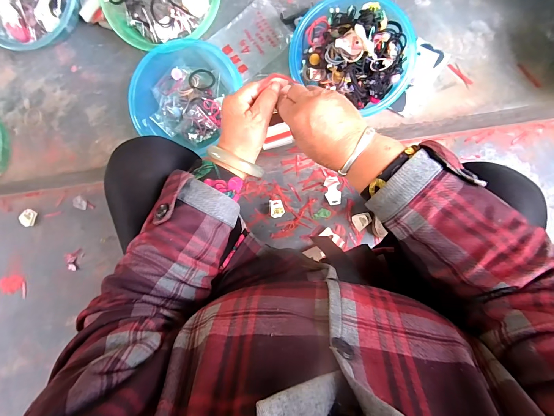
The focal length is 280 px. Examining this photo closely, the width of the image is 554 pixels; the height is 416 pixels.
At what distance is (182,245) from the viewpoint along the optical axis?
0.317m

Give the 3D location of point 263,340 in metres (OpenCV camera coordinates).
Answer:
(-0.010, 0.102, 0.218)

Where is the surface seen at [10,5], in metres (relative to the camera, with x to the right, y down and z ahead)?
(-0.516, -0.393, 0.550)

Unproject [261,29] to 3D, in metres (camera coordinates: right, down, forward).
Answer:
(-0.033, -0.381, 0.607)

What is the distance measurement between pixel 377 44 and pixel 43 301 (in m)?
1.169

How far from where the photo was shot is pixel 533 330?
212 mm

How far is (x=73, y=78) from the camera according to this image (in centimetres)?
64.1

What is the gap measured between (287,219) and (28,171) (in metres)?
0.638

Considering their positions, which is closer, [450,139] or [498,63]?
[498,63]

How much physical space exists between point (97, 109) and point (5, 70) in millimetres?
239

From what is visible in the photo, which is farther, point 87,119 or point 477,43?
point 87,119

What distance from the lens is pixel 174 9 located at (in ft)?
1.796

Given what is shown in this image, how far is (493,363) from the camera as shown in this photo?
0.218 meters

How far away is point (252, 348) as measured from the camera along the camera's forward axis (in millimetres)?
213

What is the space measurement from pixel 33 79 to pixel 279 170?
61.8 centimetres

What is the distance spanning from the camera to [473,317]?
261 millimetres

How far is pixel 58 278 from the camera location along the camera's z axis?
2.914 feet

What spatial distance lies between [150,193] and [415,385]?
1.116 ft

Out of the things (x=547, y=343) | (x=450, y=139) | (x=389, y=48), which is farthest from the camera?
(x=450, y=139)

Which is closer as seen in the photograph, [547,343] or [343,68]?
[547,343]

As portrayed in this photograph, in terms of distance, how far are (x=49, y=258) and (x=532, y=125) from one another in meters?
1.445

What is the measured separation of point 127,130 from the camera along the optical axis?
0.631 m

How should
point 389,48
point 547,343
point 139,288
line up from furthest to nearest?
point 389,48 → point 139,288 → point 547,343
